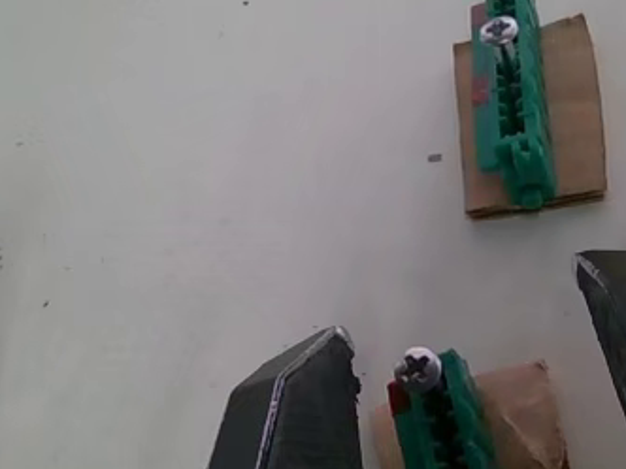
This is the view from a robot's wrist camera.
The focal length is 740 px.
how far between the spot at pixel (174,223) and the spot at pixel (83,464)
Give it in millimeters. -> 47
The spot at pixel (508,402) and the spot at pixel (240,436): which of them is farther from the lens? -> spot at pixel (508,402)
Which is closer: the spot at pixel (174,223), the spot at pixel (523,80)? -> spot at pixel (523,80)
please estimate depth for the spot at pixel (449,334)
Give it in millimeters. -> 115
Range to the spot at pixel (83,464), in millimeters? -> 130
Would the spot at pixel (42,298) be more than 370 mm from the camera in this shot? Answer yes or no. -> no
